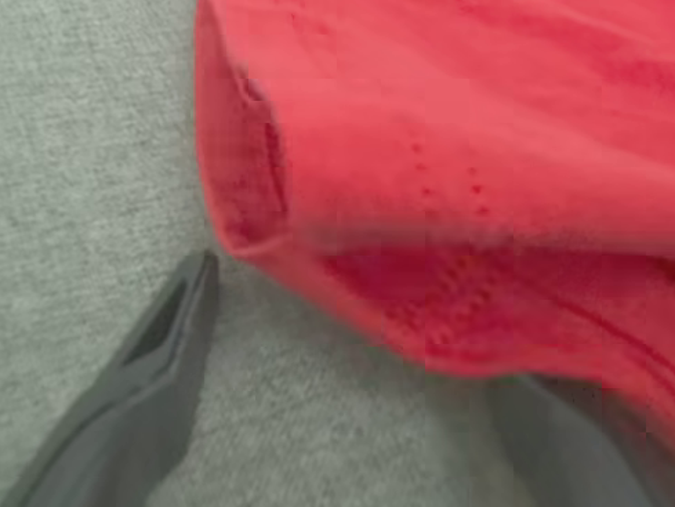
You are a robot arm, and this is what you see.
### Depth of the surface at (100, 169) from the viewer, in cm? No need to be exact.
about 11cm

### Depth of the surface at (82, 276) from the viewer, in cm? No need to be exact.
about 10cm

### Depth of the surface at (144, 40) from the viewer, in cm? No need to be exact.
about 13cm

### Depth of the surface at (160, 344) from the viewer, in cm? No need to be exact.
about 8cm

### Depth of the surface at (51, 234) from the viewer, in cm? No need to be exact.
about 10cm

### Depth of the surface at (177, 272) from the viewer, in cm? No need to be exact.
about 9cm

